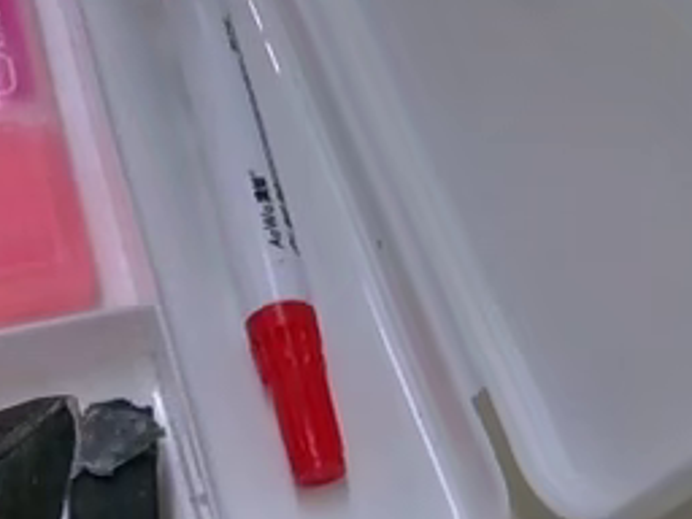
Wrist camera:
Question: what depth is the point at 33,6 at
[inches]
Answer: 9.1 inches

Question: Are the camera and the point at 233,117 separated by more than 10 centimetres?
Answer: yes

